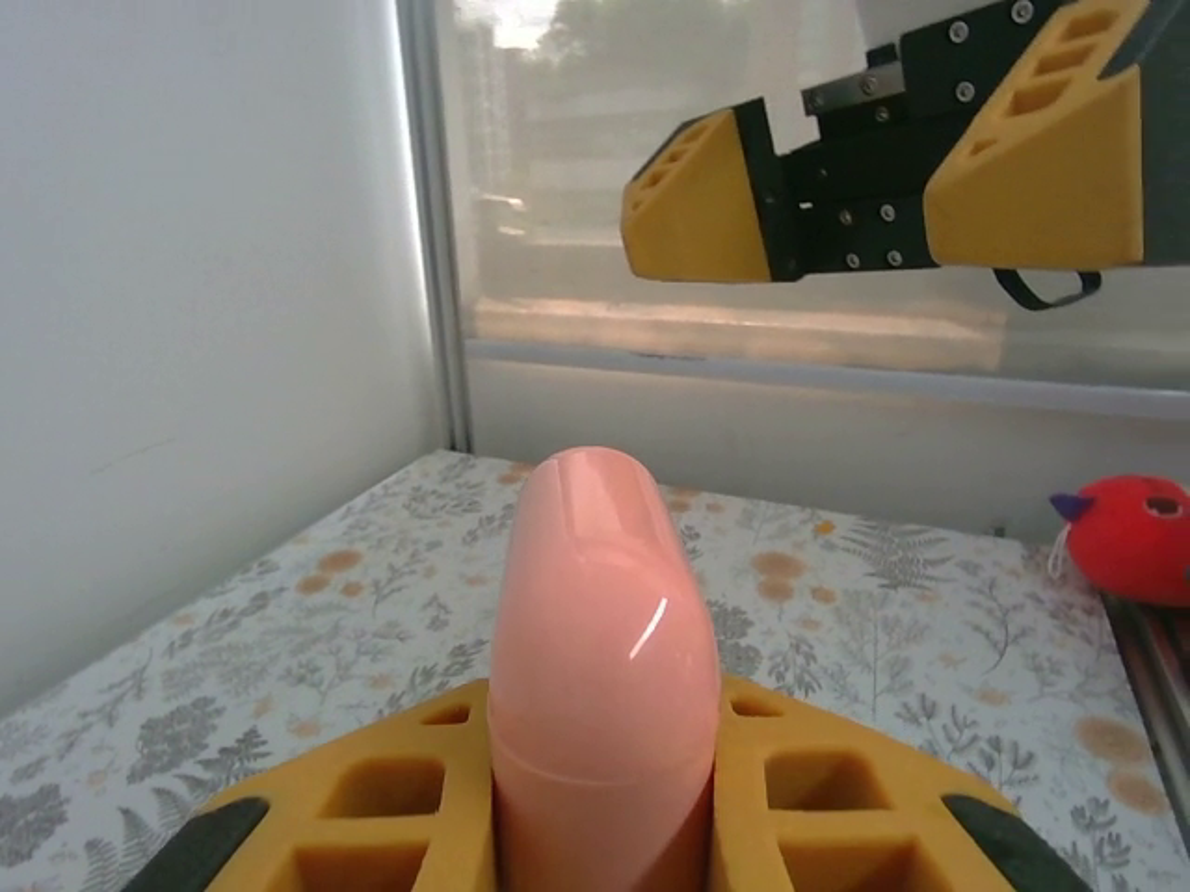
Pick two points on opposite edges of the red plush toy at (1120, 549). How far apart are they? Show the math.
True size ≈ 9.3 cm
Opposite edges: (1120, 476), (1120, 595)
Size in the image = 595 - 476 = 119 px
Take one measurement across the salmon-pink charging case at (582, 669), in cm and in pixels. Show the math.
True size ≈ 2.3 cm
Opposite edges: (491, 669), (718, 669)
Size in the image = 718 - 491 = 227 px
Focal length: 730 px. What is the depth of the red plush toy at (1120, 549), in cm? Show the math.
Depth = focal length · true size / size in the image = 730 · 9.3 / 119 = 57.1 cm
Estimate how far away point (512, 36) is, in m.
0.788
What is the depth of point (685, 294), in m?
0.828
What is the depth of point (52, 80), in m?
0.510
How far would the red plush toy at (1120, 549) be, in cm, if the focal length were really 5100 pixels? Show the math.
Depth = focal length · true size / size in the image = 5100 · 9.3 / 119 = 398.6 cm
